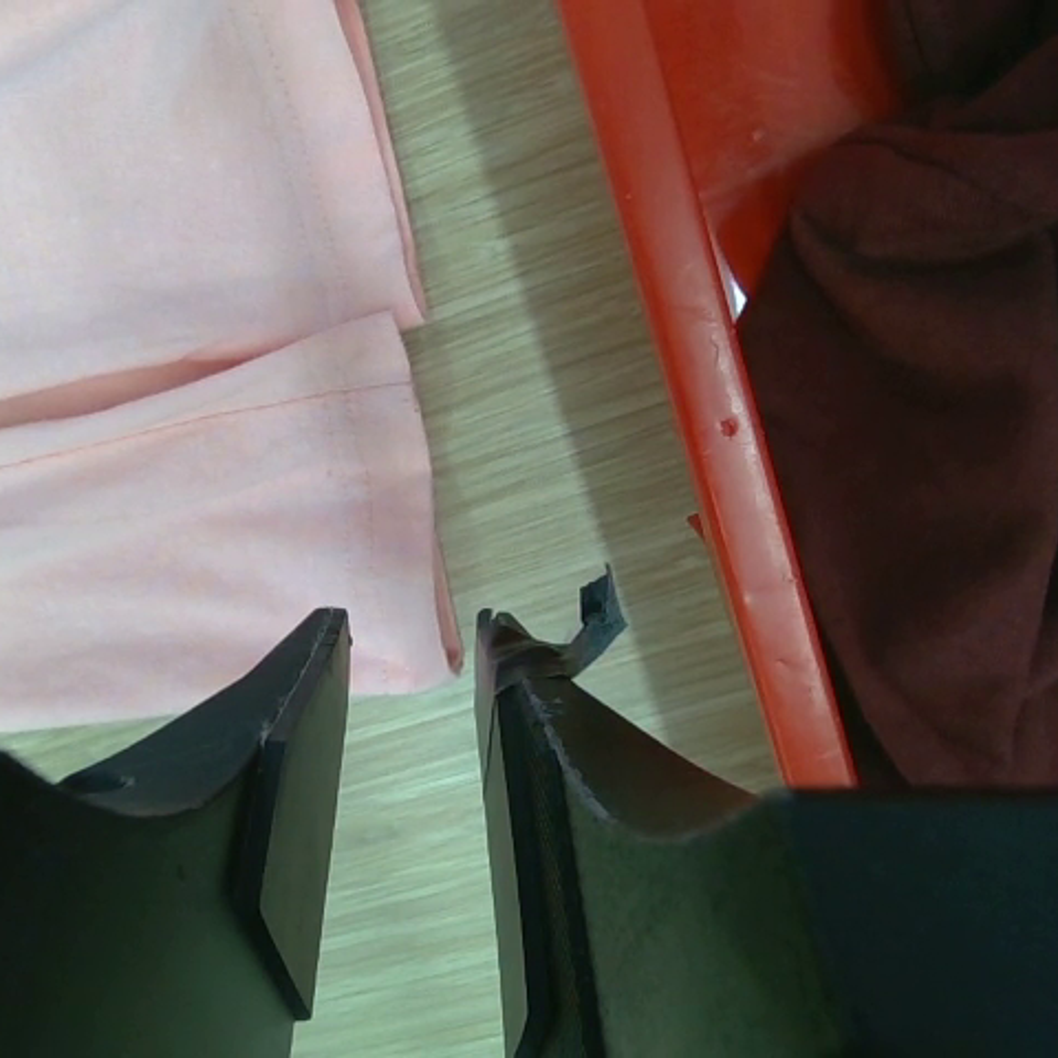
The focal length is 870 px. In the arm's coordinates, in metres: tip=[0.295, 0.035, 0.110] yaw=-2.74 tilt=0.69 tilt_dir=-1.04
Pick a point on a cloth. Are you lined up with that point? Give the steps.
Cloth: at (91, 567)
Where the gripper would land if lowered straight down: (451, 528)
Error right in the picture: about -0.107 m
Error up in the picture: about -0.014 m
Picture right, in the arm's axes = (cos(yaw), sin(yaw)) = (cos(-2.74), sin(-2.74)) = (-0.920, -0.391)
Picture up, in the arm's axes = (-sin(yaw), cos(yaw)) = (0.391, -0.920)
Move = error right * picture right + error up * picture up = -0.107 * (-0.920, -0.391) + (-0.014) * (0.391, -0.920) = (0.093, 0.055) m
Target = tip + move = (0.295, 0.035) + (0.093, 0.055) = (0.388, 0.090) m
Distance to move = sqrt(0.093^2 + 0.055^2) = 0.108 m
Lined up (within 0.02 m)? 0.108 >= 0.02, so no
